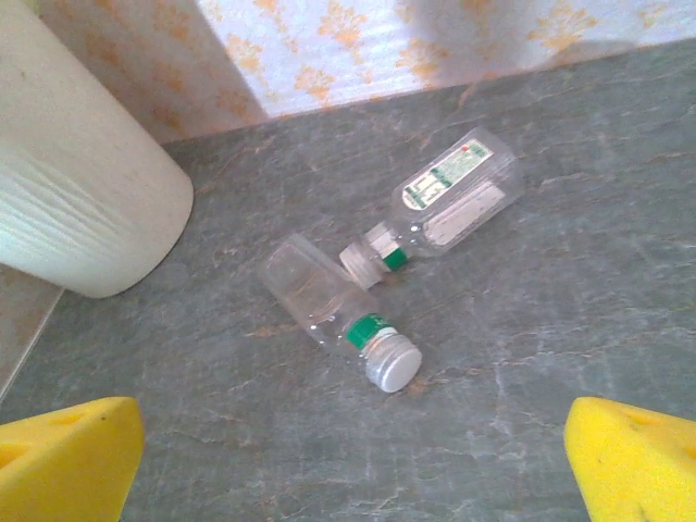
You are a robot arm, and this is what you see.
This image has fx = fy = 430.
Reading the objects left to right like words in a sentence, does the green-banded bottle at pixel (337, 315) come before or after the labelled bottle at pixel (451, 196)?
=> Before
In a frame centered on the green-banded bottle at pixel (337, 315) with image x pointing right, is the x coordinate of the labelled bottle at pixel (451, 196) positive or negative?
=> Positive
